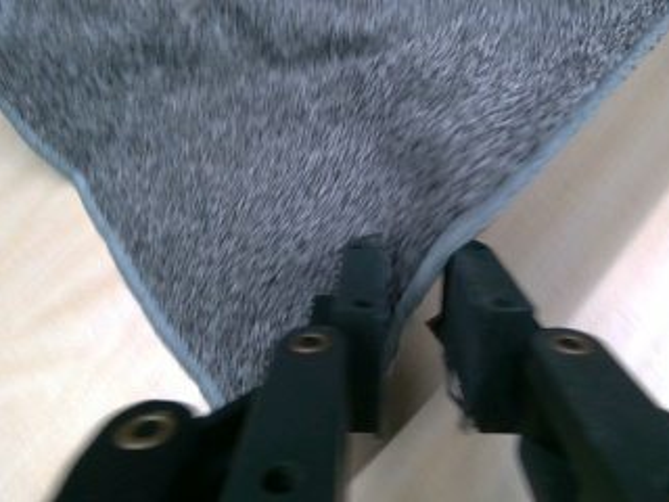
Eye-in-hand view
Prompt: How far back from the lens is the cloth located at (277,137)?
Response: The depth is 15.9 cm.

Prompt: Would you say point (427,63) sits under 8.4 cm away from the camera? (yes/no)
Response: no

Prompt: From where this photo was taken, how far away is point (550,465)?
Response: Roughly 6.4 cm.

